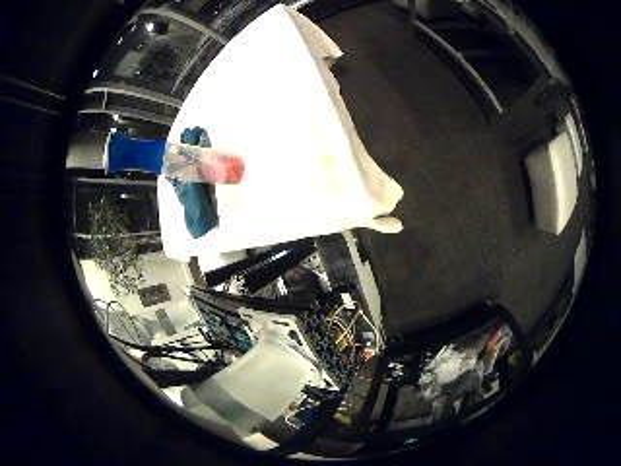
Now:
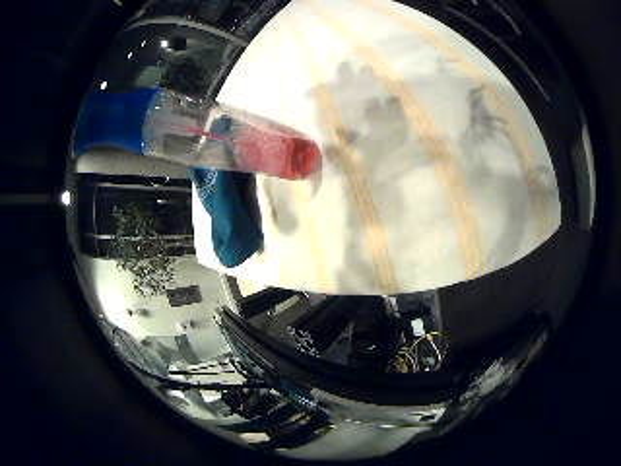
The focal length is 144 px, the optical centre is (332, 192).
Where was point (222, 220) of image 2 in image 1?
[192, 207]
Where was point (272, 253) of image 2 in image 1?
[225, 226]
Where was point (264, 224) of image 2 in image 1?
[219, 211]
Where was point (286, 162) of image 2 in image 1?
[226, 177]
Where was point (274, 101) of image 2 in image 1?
[226, 130]
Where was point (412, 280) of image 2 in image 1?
[279, 234]
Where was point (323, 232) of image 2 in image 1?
[246, 212]
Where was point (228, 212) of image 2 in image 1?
[196, 202]
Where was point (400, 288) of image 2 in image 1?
[275, 239]
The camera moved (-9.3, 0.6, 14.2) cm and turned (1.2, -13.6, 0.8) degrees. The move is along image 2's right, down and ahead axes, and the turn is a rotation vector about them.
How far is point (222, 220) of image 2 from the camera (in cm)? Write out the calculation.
Same point in image 1: (192, 207)
Lens distortion: too large to triangulate
Depth by eye ≈ 16.3 cm
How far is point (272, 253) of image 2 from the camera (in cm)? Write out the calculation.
Same point in image 1: (225, 226)
Lens distortion: too large to triangulate
Depth by eye ≈ 19.0 cm
